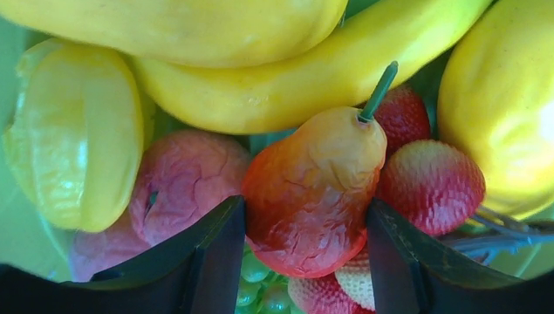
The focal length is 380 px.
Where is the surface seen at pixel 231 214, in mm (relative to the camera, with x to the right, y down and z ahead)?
(-14, 18, 119)

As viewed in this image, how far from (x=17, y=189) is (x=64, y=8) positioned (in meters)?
0.11

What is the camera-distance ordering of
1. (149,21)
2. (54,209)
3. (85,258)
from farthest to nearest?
(85,258) → (54,209) → (149,21)

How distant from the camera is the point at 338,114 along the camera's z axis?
0.398 ft

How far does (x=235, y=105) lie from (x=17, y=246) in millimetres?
133

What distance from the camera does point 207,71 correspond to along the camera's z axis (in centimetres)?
15.5

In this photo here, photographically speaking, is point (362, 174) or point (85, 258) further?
point (85, 258)

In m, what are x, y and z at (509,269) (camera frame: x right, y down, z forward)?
(0.129, 0.062, 0.197)

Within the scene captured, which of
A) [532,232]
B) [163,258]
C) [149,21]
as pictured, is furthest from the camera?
[532,232]

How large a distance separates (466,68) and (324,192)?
0.232 ft

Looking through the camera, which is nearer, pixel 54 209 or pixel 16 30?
pixel 16 30

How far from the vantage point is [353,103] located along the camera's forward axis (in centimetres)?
15.0

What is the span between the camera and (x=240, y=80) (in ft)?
0.50

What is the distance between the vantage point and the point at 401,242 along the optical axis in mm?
91

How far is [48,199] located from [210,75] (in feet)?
0.30

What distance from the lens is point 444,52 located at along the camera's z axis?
0.15m

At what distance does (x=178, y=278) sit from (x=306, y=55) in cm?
10.1

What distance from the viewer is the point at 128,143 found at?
6.37 inches

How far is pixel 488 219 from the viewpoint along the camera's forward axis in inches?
5.94

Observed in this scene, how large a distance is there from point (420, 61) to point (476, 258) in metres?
0.10

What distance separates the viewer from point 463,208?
13.3 centimetres

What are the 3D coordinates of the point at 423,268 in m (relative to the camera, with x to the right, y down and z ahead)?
(0.029, 0.022, 0.073)

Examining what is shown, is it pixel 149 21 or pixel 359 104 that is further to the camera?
pixel 359 104
